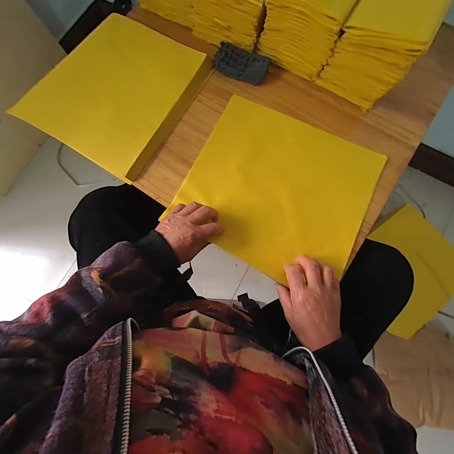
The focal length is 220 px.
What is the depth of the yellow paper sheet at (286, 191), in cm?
40.6
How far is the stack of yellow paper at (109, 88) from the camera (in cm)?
44.9
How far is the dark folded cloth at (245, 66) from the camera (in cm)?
45.0
